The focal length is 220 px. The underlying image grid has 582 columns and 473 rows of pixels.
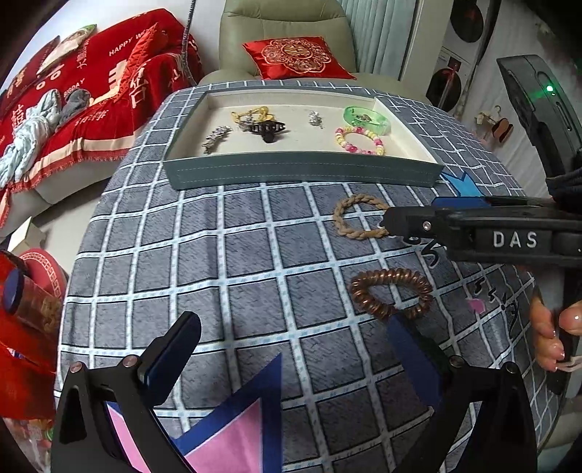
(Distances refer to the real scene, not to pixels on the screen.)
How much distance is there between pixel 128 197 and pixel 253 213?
0.465 ft

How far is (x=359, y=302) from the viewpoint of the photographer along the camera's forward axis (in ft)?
0.449

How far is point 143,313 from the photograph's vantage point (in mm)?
128

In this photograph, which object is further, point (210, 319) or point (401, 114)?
point (401, 114)

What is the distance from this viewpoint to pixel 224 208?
181mm

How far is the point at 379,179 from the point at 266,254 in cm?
14.1

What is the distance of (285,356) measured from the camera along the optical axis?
0.122 metres

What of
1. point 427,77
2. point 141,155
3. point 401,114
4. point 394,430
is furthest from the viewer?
point 427,77

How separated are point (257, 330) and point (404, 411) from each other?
0.111 metres

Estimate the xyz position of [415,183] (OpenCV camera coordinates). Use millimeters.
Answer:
(138, -73, 219)

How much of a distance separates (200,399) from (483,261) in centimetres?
16.4

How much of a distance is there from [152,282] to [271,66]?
3.107 ft

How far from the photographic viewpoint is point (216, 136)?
230mm

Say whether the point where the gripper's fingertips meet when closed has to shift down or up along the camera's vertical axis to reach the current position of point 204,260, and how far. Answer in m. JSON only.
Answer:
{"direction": "up", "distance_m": 0.026}

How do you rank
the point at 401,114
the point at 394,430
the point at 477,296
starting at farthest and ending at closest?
the point at 401,114 → the point at 477,296 → the point at 394,430

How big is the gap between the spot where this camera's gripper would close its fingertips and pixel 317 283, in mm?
28

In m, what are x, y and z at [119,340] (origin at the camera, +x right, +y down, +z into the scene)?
(-0.124, 0.065, 0.114)

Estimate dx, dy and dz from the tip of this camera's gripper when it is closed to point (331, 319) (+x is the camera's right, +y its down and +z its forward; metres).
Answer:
(0.024, 0.010, 0.006)

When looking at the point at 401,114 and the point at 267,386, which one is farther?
the point at 401,114

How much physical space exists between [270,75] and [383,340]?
3.134 feet

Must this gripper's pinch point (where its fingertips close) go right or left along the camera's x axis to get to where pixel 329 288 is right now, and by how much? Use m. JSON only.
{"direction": "right", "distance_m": 0.025}

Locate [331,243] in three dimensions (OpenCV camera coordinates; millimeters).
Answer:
(29, -4, 169)

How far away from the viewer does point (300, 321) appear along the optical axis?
0.135 meters

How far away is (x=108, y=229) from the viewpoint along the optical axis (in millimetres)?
159

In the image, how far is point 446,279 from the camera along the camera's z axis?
0.159 meters

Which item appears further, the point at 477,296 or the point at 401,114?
the point at 401,114

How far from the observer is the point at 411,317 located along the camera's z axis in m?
0.131
